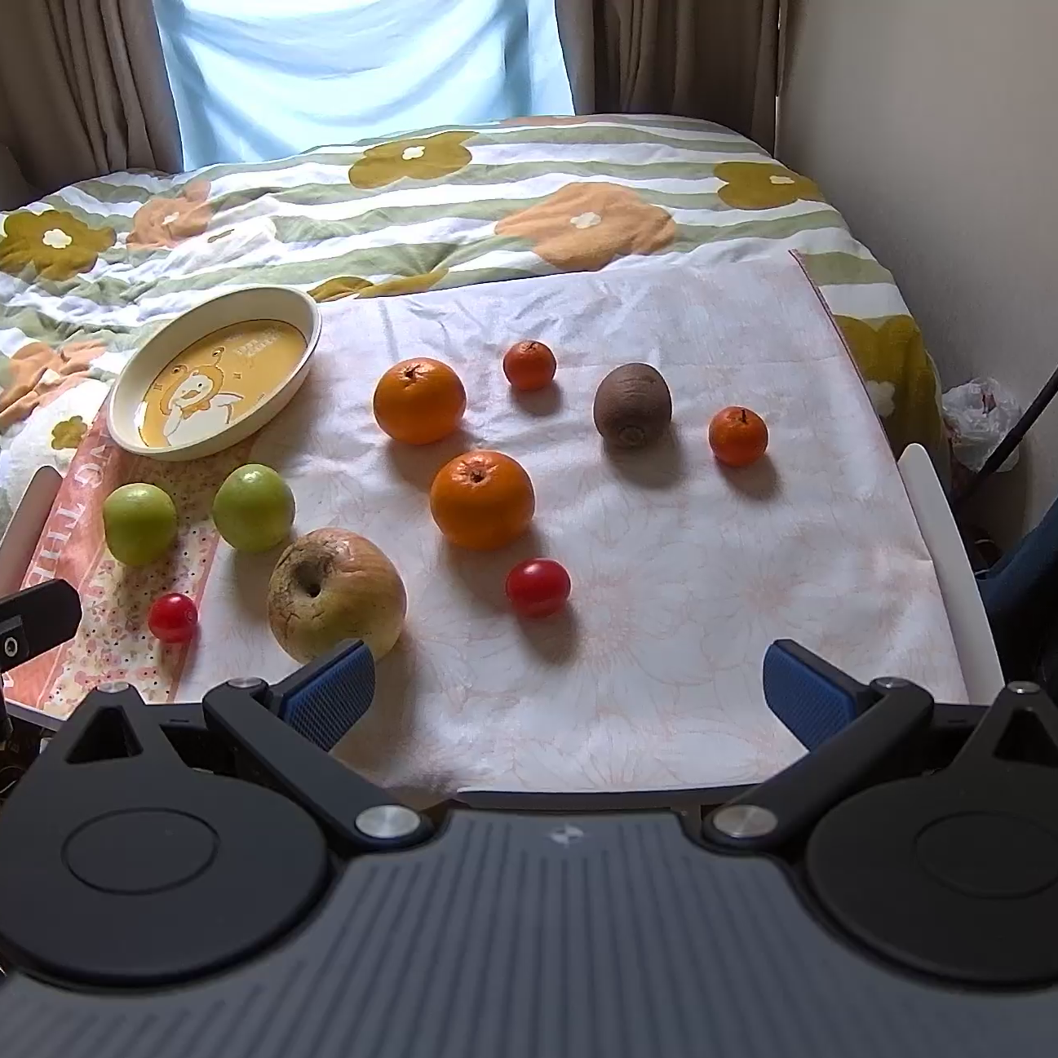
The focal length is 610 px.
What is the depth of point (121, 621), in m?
0.32
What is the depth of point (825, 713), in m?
0.10
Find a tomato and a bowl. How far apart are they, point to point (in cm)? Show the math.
Tomato: at (536, 583), depth ≈ 31.1 cm
Bowl: at (210, 381), depth ≈ 44.4 cm
Offset across the image ≈ 31.9 cm
Depth offset = 44.4 - 31.1 = 13.3 cm
Straight-line distance = √(offset across the image² + depth offset²) = √(31.9² + 13.3²) = 34.6 cm
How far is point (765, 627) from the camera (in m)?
0.31
